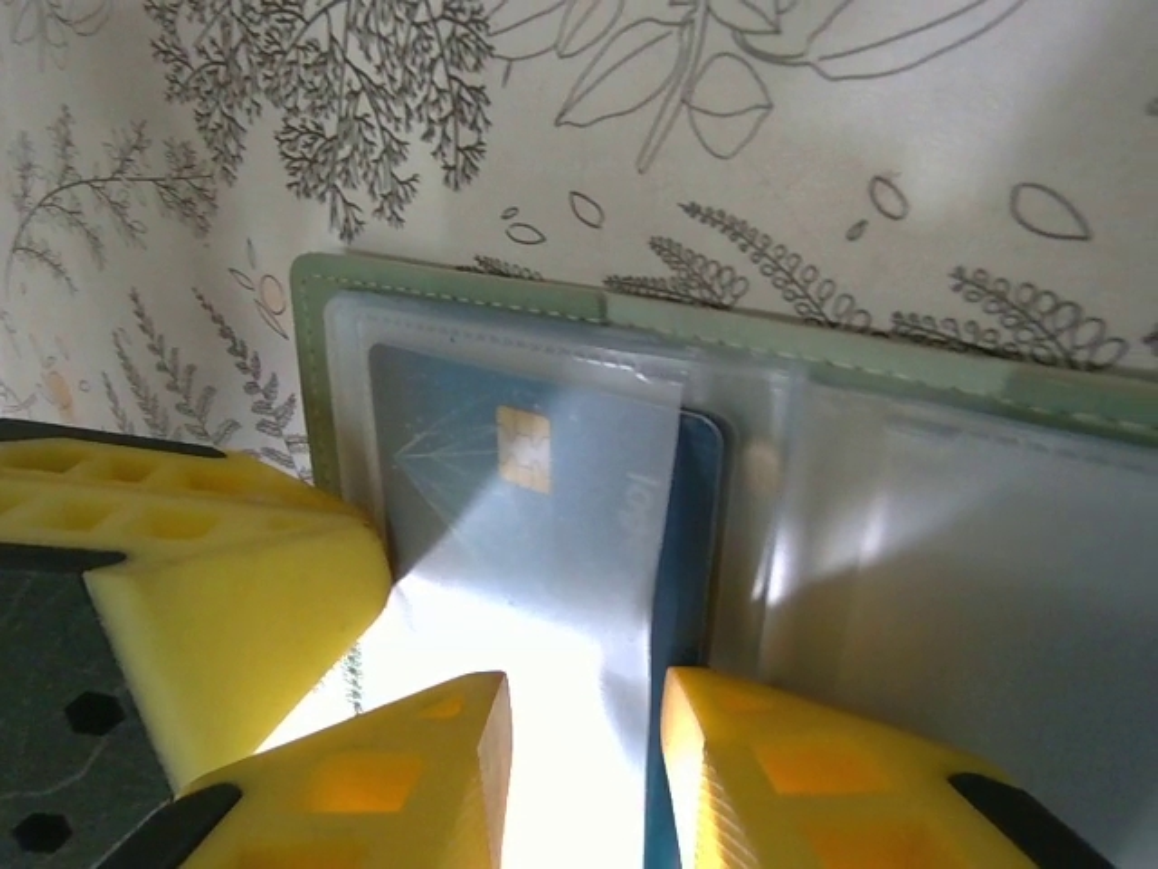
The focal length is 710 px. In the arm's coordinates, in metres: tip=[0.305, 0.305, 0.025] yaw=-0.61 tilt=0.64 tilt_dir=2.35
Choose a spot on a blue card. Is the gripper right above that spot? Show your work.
Blue card: at (527, 491)
Spot straight below the gripper: (641, 656)
Offset right in the picture ~ -0.020 m
Offset up in the picture ~ 0.021 m
Picture right, in the arm's axes = (cos(yaw), sin(yaw)) = (cos(-0.61), sin(-0.61)) = (0.820, -0.573)
Picture up, in the arm's axes = (-sin(yaw), cos(yaw)) = (0.573, 0.820)
Move = offset right * picture right + offset up * picture up = -0.020 * (0.820, -0.573) + 0.021 * (0.573, 0.820) = (-0.004, 0.029) m
Goal = tip + move = (0.305, 0.305) + (-0.004, 0.029) = (0.301, 0.334) m
Distance to move = sqrt((-0.004)**2 + 0.029**2) = 0.029 m
Lined up (within 0.02 m)? 0.029 >= 0.02, so no
